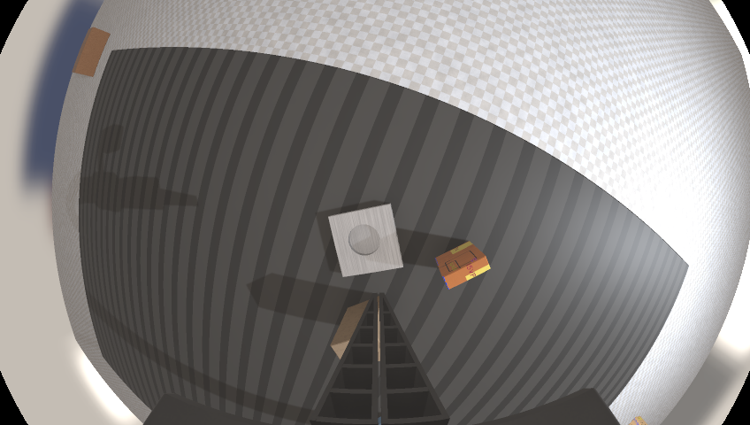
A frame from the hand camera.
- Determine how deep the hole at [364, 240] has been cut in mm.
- 7 mm
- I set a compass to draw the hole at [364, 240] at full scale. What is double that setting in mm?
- 36 mm
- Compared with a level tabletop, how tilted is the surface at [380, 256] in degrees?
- 0°
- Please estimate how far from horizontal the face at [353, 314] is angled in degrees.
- 90°
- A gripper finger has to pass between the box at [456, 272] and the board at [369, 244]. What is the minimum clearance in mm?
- 38 mm
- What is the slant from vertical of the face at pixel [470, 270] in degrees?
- 89°
